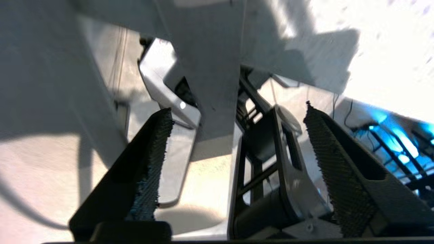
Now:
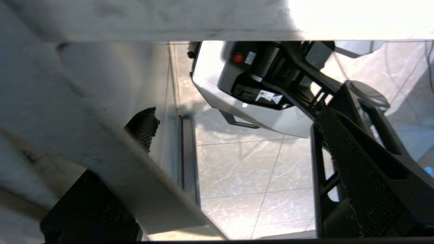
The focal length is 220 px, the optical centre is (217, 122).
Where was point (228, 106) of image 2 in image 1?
[169, 103]
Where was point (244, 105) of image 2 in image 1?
[183, 104]
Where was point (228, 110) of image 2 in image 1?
[167, 106]
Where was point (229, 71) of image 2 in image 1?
[177, 69]
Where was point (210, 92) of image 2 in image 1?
[154, 85]
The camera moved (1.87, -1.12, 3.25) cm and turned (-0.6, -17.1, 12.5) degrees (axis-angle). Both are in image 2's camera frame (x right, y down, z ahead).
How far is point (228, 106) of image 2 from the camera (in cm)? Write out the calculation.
Match in image 1: (169, 103)
Lens distortion: small
Without the rotation = (169, 103) rotated by (0.6, 17.1, -12.5) degrees = (232, 105)
Shift in x = 232 − 228 = 4 px, too small to triangulate
Estimated depth ≈ 98.9 cm
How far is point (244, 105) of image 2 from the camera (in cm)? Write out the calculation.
Match in image 1: (183, 104)
Lens distortion: small
Without the rotation = (183, 104) rotated by (0.6, 17.1, -12.5) degrees = (245, 102)
Shift in y = 102 − 105 = -3 px, too small to triangulate
Estimated depth ≈ 98.7 cm
